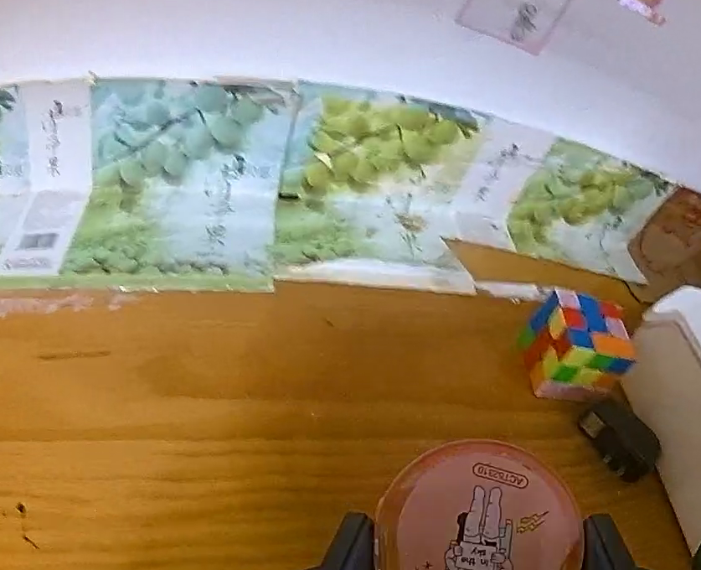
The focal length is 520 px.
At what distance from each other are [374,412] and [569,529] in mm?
205

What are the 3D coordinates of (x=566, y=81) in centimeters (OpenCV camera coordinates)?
(16.2, -17.3, 37.0)

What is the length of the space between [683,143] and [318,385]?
1.331 feet

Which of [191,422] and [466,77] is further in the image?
[466,77]

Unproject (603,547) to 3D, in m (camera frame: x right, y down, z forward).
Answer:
(0.049, 0.052, 0.083)

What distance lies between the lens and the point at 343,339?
33.0 cm

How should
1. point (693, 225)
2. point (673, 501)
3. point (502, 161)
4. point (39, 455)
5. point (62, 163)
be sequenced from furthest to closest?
point (693, 225) → point (502, 161) → point (62, 163) → point (673, 501) → point (39, 455)

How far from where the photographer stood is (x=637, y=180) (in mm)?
437

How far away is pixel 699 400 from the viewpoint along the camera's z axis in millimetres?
268

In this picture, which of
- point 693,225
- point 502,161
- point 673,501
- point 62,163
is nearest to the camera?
point 673,501

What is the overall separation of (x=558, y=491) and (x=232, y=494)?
18.7 centimetres

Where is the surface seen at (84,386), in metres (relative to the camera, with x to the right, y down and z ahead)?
(-0.157, 0.048, 0.267)

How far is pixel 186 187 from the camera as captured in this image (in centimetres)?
40.2

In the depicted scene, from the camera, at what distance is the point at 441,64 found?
357 millimetres

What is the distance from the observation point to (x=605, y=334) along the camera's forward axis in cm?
31.2

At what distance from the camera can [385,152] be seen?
411 millimetres

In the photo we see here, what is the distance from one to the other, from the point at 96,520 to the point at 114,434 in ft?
0.159

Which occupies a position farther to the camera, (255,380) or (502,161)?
(502,161)

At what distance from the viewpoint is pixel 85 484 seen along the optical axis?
0.226m

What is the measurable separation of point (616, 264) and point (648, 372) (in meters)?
0.192

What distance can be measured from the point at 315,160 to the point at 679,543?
1.297 ft

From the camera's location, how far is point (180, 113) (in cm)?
35.7

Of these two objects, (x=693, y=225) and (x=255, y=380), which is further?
(x=693, y=225)
